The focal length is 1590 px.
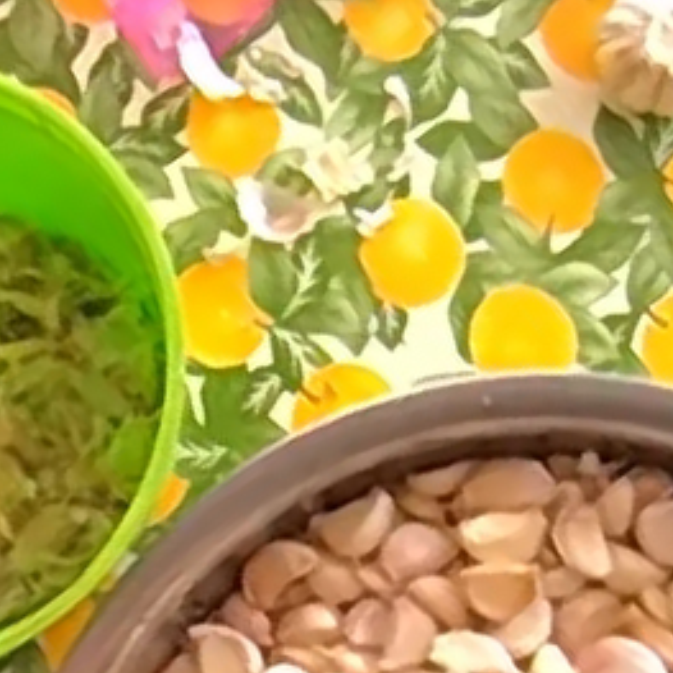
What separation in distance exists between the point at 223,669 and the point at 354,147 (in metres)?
0.25

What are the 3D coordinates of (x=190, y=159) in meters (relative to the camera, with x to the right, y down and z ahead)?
(-0.066, -0.080, 0.715)

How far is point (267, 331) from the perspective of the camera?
2.283 feet

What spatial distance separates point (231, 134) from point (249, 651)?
24.1cm

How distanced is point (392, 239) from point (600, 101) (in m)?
0.11

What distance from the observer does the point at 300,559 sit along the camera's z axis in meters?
0.59

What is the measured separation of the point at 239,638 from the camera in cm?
59.5

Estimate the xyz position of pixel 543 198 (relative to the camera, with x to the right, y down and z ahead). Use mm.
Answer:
(93, -62, 708)

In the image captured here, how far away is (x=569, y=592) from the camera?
0.59 metres

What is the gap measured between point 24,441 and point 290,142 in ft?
0.58

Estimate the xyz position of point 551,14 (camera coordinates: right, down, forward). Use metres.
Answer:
(0.099, -0.148, 0.724)

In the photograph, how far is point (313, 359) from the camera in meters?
0.69

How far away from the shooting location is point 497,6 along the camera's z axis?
2.378ft

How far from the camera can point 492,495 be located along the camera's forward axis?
592 mm

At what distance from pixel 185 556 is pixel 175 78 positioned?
0.25 metres

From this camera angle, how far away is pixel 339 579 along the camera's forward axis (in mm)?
604

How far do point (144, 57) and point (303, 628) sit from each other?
274 millimetres

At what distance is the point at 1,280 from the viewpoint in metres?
0.67
